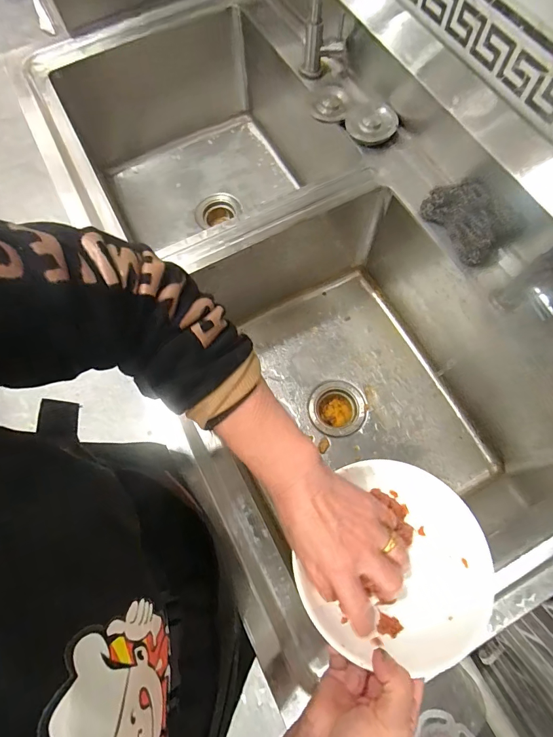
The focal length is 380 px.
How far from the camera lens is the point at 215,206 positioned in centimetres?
90.5

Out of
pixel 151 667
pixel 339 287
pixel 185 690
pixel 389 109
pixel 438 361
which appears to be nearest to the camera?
pixel 151 667

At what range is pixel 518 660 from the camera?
0.916 m

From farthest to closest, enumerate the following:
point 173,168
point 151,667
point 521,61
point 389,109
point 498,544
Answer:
point 173,168 → point 389,109 → point 521,61 → point 498,544 → point 151,667

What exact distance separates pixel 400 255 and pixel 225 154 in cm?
51.7

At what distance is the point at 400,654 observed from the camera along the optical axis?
317 millimetres

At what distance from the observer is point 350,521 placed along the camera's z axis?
0.315m

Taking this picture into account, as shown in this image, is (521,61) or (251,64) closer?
(521,61)

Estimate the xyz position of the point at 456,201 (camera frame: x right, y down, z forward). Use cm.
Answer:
(26.2, -24.4, 54.9)

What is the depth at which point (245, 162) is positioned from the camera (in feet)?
3.074

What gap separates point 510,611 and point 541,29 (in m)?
0.677

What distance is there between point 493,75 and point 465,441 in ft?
1.886

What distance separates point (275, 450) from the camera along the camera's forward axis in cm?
31.0

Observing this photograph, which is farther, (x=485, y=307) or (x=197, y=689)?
(x=485, y=307)

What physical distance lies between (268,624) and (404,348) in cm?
56.4

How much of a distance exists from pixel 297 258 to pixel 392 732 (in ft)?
2.030

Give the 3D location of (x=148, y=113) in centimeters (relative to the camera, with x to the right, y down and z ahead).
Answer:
(-35.5, -70.7, 104.4)

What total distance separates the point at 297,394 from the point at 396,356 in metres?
0.219

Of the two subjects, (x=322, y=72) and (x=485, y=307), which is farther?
(x=322, y=72)

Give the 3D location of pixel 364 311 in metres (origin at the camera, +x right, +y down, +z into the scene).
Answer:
(0.188, -0.122, 0.805)

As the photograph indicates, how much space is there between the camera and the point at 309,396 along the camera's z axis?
0.752 meters

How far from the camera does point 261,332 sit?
79.1cm

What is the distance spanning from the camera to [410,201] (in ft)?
2.002
